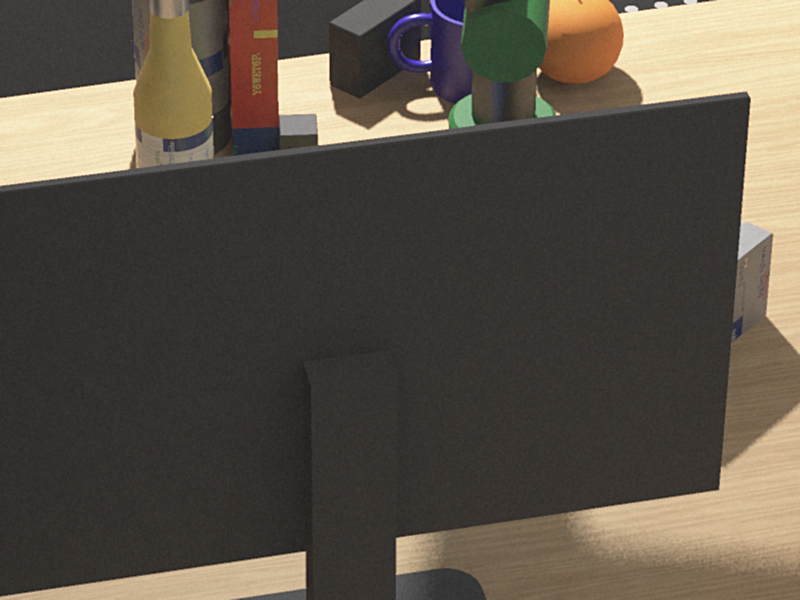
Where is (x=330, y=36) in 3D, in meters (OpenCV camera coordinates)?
(-0.058, -0.219, 2.889)

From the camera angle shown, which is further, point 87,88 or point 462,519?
point 87,88

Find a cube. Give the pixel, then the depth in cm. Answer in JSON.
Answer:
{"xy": [298, 131], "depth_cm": 281.1}

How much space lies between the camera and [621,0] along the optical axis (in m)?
4.461

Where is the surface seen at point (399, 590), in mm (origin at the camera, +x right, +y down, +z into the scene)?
(0, 201, 2402)

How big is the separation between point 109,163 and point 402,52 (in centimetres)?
27.6

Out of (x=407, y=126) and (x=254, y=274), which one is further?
(x=407, y=126)

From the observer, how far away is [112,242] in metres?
2.082

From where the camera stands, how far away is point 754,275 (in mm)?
2626

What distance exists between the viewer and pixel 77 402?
2.149 m

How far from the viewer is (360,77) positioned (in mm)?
2890

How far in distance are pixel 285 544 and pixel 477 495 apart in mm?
129

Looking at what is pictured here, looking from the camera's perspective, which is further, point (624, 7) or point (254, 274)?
point (624, 7)

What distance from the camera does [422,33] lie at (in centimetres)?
429.6

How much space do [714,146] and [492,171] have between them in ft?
0.463

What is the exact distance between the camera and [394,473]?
7.242 feet

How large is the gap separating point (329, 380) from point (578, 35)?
2.597ft

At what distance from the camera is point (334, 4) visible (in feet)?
13.903
